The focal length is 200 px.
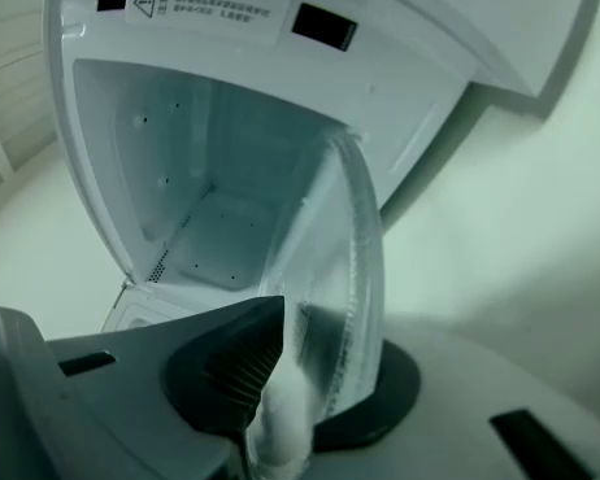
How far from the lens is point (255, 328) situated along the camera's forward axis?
8.4 cm

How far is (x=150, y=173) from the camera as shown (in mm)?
197

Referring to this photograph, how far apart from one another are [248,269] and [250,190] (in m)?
0.161

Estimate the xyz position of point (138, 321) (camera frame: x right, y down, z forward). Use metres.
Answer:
(-0.207, 0.113, 0.211)

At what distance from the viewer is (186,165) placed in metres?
0.290

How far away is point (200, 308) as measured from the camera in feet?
0.863

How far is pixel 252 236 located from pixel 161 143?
9.04 inches

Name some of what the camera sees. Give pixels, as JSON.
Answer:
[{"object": "glass", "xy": [342, 264]}]

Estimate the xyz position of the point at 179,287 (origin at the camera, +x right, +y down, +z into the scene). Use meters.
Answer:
(-0.176, 0.075, 0.268)

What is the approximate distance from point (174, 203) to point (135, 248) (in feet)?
0.357

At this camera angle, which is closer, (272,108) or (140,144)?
(140,144)

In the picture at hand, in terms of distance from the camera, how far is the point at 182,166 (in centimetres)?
27.7

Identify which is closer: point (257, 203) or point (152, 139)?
point (152, 139)

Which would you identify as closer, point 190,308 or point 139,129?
point 139,129

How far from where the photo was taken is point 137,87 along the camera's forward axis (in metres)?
0.110

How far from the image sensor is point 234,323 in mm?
76

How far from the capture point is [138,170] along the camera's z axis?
172 mm

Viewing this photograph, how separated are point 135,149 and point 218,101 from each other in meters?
0.161
